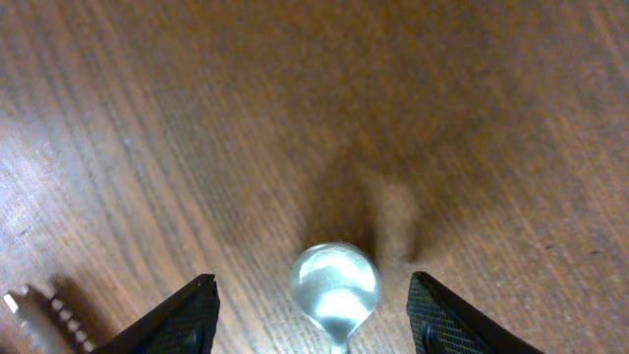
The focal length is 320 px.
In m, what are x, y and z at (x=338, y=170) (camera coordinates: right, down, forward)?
(0.007, -0.002, 0.108)

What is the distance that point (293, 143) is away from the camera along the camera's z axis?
0.11 m

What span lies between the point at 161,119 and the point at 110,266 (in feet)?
0.19

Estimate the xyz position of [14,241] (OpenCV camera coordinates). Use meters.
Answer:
(-0.115, 0.024, 0.120)

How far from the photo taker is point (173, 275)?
116 millimetres

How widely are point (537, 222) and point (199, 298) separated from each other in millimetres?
106

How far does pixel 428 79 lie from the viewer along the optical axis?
10.3cm

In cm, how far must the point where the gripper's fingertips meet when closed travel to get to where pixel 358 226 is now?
2.7

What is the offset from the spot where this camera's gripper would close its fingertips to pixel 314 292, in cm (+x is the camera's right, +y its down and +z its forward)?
(0.0, 0.3, 0.7)

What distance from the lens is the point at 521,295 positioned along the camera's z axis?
10.7cm

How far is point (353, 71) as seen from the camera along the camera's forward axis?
0.10 m

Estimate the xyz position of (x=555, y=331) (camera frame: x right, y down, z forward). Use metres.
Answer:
(0.081, 0.052, 0.107)

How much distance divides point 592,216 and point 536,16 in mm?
66

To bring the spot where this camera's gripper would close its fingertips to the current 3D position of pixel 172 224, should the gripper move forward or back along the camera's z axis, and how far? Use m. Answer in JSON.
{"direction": "forward", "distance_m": 0.019}

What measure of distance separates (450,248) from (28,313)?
15.3 cm

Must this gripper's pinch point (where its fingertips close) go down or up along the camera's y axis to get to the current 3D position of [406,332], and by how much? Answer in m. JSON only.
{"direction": "down", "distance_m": 0.021}

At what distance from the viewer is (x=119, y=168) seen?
113 millimetres

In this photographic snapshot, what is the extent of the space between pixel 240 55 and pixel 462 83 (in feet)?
0.24

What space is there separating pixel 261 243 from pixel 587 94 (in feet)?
0.38

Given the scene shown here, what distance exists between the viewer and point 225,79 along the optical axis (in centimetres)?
10.7

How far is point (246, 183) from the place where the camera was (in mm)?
110

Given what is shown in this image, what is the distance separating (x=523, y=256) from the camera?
0.10 meters
